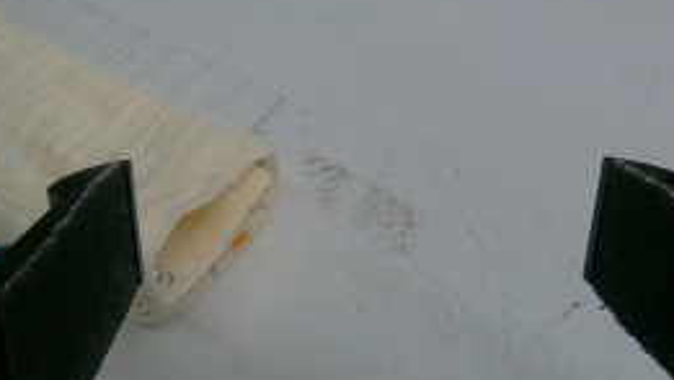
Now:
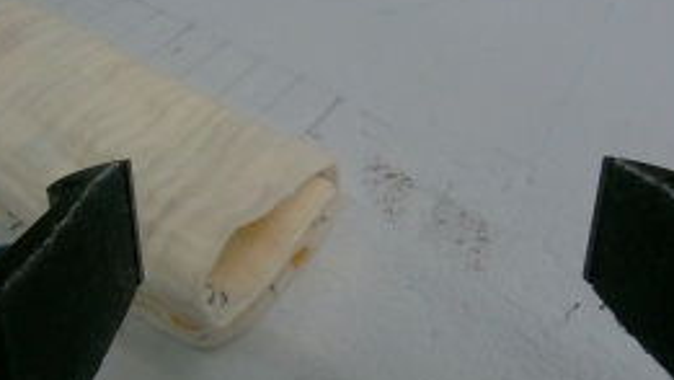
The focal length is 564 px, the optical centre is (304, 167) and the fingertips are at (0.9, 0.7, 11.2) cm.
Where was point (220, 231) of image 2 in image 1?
[168, 217]
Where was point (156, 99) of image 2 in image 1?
[107, 99]
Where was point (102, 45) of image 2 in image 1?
[57, 50]
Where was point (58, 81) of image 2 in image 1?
[17, 86]
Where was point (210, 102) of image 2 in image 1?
[159, 101]
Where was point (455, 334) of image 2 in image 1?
[380, 308]
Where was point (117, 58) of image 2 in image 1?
[71, 62]
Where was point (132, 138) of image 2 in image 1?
[88, 137]
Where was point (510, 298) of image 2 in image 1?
[431, 276]
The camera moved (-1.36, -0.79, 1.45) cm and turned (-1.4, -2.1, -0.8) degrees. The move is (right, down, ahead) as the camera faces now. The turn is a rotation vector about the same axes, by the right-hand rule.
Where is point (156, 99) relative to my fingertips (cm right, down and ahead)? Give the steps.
In image 1: (107, 99)
Lens distortion: small
Without the rotation = (107, 99) rotated by (1.4, 2.1, 0.8) degrees = (130, 83)
Disparity in x = 130 − 156 = -26 px
Pixels from centre = 130 − 304 = -174 px
Depth = (focal length × move right − pixels from centre × move ahead) / disparity = (564 × (-1.36) − (-174) × 1.45) / (-26) = (-767.04 − (-252.3)) / (-26) = -514.74 / (-26) = 19.8 cm
Right of the camera = (x − centre x) × depth / focal length = (156 − 304) × 19.8 / 564 = -5.2 cm
Down from the camera = (y − centre y) × depth / focal length = (99 − 167) × 19.8 / 564 = -2.4 cm
From the fingertips = (right, down, depth) − fingertips = (-5.2, -2.4, 19.8) − (0.9, 0.7, 11.2) = (-6.1, -3.1, 8.6) cm
Is that point where the fingertips would close? no
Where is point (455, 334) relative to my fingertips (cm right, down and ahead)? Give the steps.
In image 1: (380, 308)
Lens distortion: small
Without the rotation = (380, 308) rotated by (1.4, 2.1, 0.8) degrees = (399, 295)
Disparity in x = 399 − 455 = -56 px
Pixels from centre = 399 − 304 = 95 px
Depth = (focal length × move right − pixels from centre × move ahead) / disparity = (564 × (-1.36) − 95 × 1.45) / (-56) = (-767.04 − 137.75) / (-56) = -904.79 / (-56) = 16.2 cm
Right of the camera = (x − centre x) × depth / focal length = (455 − 304) × 16.2 / 564 = 4.3 cm
Down from the camera = (y − centre y) × depth / focal length = (334 − 167) × 16.2 / 564 = 4.8 cm
From the fingertips = (right, down, depth) − fingertips = (4.3, 4.8, 16.2) − (0.9, 0.7, 11.2) = (3.4, 4.1, 5.0) cm
Is that point where the fingertips would close? no
